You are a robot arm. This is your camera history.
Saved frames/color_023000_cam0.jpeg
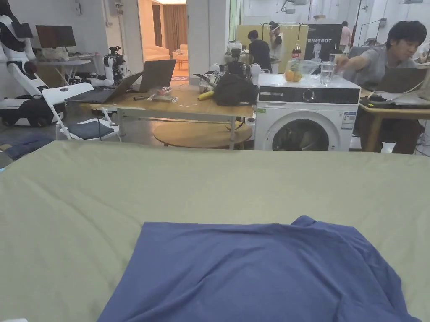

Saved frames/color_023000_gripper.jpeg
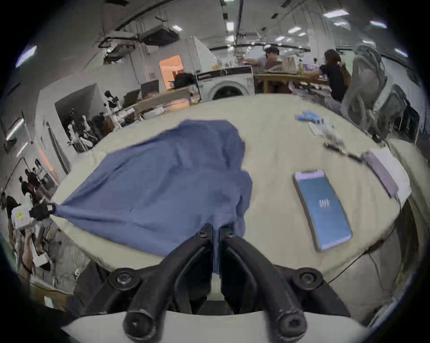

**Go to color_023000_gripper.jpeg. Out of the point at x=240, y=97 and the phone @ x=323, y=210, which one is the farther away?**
the point at x=240, y=97

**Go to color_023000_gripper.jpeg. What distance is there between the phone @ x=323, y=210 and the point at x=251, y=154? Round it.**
20 centimeters

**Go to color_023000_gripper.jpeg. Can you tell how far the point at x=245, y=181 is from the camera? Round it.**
23 centimeters

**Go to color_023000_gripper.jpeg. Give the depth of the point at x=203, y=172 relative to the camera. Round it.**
26 centimeters

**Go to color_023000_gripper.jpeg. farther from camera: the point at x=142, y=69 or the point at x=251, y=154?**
the point at x=142, y=69

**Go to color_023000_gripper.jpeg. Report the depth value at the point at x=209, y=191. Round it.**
22 centimeters

